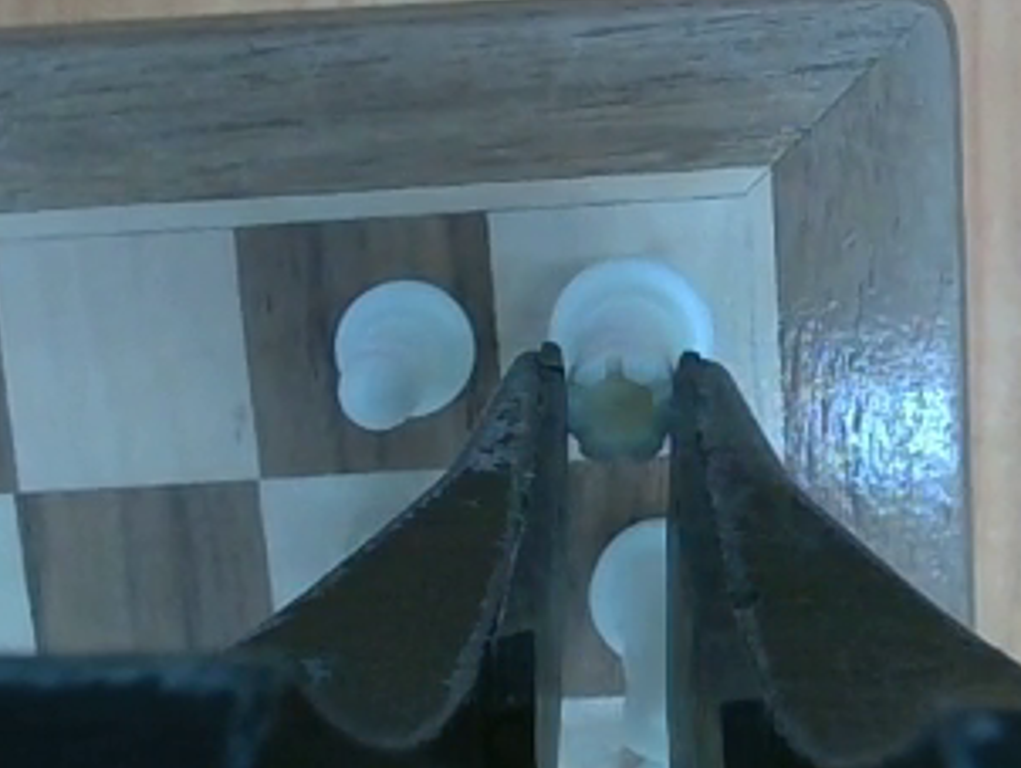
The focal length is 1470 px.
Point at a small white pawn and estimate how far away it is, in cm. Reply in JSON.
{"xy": [407, 329], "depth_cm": 16.9}
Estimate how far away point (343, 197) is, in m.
0.170
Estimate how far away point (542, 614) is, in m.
0.088
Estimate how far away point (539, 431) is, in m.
0.120
